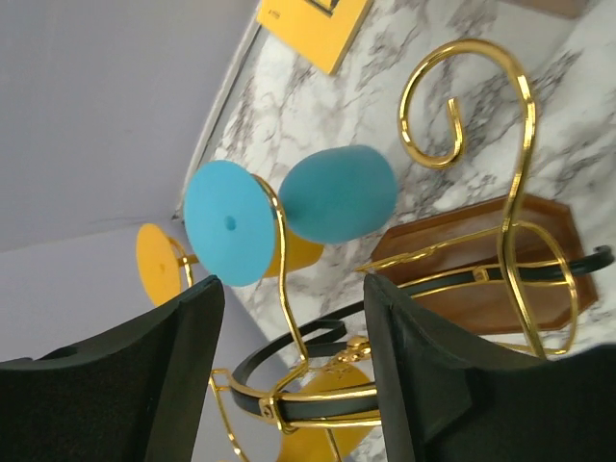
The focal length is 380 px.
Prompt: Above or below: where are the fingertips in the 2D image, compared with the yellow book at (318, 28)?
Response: Below

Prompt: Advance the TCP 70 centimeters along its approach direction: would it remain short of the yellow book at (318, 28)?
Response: No

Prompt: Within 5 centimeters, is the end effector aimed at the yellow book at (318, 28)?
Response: No

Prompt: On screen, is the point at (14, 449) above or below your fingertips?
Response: Below

